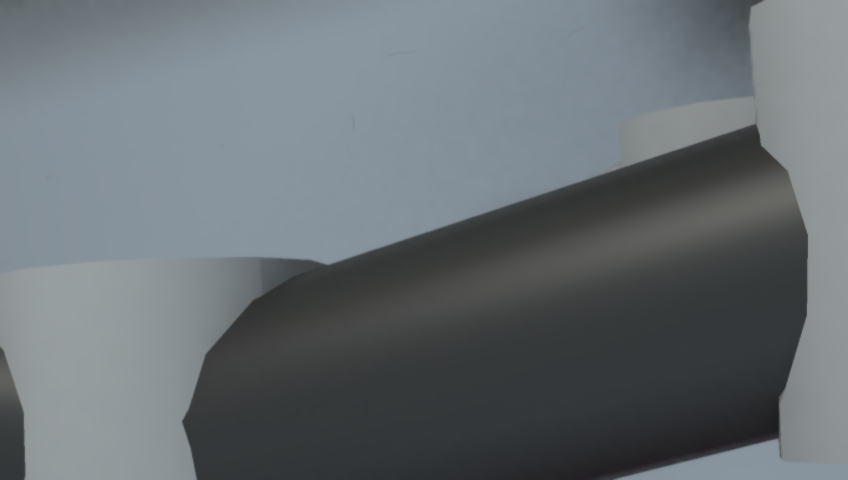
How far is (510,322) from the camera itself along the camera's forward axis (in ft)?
1.429

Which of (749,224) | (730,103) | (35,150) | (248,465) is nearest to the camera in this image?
(749,224)

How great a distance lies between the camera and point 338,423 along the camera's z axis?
45.8 centimetres

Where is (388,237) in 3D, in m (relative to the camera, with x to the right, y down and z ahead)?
(-0.017, -0.001, 0.784)

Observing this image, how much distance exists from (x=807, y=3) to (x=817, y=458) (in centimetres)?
11.0

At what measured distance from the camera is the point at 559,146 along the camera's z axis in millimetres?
791

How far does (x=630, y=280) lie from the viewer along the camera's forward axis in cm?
42.2

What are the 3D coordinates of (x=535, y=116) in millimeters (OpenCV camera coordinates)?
(53, -59, 792)

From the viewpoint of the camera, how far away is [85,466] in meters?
0.478

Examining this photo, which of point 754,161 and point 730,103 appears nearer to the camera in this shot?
point 754,161

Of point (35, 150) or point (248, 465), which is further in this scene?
point (35, 150)

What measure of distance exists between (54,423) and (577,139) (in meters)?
0.372

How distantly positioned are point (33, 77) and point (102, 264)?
32.7 cm

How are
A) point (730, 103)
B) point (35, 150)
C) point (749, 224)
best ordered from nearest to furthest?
point (749, 224) < point (730, 103) < point (35, 150)

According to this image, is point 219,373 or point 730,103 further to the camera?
point 730,103

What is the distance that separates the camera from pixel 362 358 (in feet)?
1.491

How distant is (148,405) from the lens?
1.567 feet

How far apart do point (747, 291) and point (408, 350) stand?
94 millimetres

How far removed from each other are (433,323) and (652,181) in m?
0.069

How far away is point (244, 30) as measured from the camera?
2.591ft

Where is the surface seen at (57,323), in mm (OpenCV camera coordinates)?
(-107, 24, 485)

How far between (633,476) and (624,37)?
208mm

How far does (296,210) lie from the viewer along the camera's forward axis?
2.568 feet
